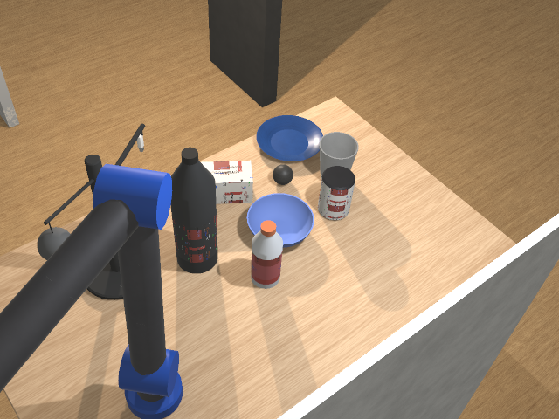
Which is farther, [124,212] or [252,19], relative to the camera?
[252,19]

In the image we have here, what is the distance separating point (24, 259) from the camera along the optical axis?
1.37 metres

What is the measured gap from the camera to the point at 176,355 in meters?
1.12

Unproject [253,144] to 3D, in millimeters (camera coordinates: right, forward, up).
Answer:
(-65, 1632, 164)

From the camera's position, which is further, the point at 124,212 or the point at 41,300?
the point at 124,212

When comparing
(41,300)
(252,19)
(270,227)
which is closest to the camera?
(41,300)

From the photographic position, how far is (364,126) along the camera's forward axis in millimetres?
1699

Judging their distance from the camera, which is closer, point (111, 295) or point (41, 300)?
point (41, 300)

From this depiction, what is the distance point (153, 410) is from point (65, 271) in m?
0.45

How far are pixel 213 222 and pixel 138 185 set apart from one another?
449 millimetres

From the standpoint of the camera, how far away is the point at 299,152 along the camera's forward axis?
1616 millimetres

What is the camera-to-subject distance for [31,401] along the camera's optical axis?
1.16 m

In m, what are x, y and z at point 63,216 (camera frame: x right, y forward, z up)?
(-0.878, 2.636, -0.030)

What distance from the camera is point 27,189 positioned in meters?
2.72

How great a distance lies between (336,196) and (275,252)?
0.757 ft

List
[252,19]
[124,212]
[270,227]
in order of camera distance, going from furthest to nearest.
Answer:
[252,19], [270,227], [124,212]

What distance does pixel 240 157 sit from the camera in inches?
62.94

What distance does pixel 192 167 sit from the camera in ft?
3.82

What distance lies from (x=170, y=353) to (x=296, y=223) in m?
0.47

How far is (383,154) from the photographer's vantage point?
1.63 meters

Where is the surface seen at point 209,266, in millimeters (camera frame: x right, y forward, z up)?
(-148, 1362, -120)

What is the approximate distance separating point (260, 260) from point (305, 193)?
0.30 m

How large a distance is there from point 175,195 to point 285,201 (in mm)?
345
